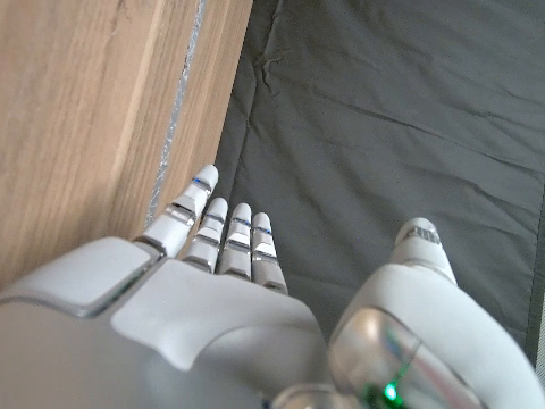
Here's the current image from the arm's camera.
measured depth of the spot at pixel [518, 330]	59 centimeters
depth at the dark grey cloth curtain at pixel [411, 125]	62 centimeters
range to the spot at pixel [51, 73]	12 centimeters
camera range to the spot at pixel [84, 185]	15 centimeters
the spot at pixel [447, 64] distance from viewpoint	65 centimeters
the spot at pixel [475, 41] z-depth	66 centimeters
